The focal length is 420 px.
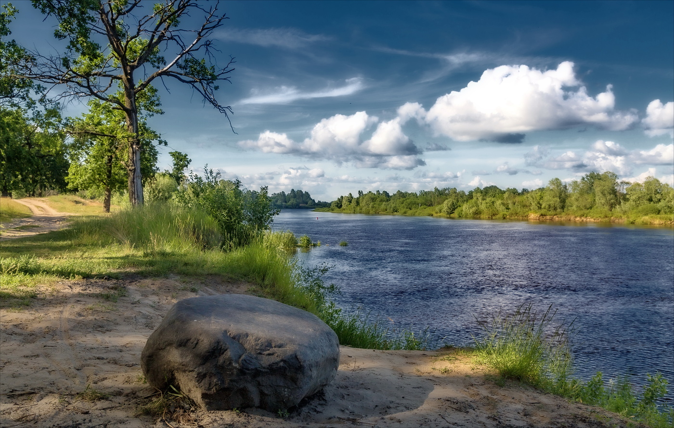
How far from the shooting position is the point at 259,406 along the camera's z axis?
12.2ft

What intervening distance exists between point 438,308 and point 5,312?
40.2 feet

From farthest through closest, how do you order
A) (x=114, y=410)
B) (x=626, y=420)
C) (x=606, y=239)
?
(x=606, y=239) > (x=626, y=420) > (x=114, y=410)

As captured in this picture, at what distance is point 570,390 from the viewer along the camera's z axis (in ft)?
20.5

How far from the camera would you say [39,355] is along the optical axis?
4.55 meters

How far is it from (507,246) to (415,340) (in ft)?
94.7

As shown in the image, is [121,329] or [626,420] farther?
[121,329]

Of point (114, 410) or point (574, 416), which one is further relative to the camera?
point (574, 416)

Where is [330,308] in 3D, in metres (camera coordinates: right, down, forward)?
(-0.17, 2.40, 10.67)

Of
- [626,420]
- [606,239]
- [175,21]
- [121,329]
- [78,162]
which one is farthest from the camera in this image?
[606,239]

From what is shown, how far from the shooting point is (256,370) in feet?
11.7

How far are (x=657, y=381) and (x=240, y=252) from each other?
374 inches

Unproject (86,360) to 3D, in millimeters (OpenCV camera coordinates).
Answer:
(-2727, 1600, 4547)

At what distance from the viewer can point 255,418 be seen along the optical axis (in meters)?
3.61

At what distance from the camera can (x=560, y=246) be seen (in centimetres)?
3503

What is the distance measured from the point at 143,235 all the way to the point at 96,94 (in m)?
7.66

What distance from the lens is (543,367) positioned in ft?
22.5

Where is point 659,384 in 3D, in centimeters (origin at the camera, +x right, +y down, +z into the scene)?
(525, 277, 679)

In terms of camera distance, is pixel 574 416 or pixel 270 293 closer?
pixel 574 416

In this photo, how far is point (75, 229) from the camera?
49.1 ft

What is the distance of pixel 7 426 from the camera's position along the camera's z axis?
10.1ft

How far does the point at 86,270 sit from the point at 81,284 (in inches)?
34.3

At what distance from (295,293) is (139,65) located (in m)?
12.0
